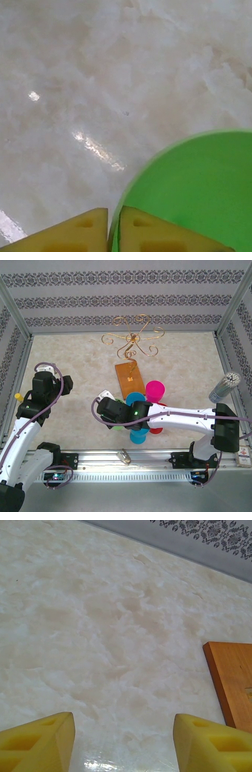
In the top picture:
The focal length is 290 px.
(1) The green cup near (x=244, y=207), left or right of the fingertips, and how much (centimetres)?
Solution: right: 5.8 centimetres
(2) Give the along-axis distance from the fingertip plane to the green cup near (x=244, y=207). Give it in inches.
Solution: about 1.1 inches
